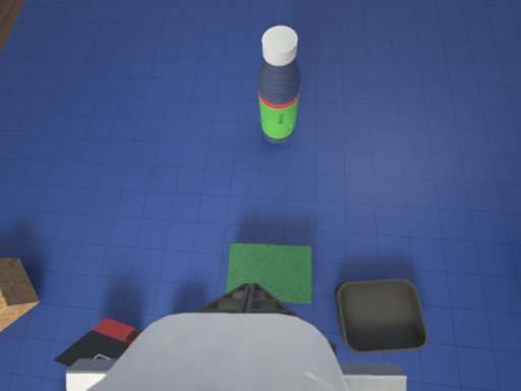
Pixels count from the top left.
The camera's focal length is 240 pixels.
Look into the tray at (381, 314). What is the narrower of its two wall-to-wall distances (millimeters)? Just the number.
64
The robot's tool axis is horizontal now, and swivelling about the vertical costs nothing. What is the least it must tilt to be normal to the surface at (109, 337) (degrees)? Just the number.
25
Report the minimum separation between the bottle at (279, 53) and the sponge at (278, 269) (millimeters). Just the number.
139
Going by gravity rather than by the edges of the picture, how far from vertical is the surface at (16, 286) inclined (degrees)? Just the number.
0
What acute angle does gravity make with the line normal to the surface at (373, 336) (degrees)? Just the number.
0
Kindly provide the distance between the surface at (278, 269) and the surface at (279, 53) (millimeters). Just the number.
208
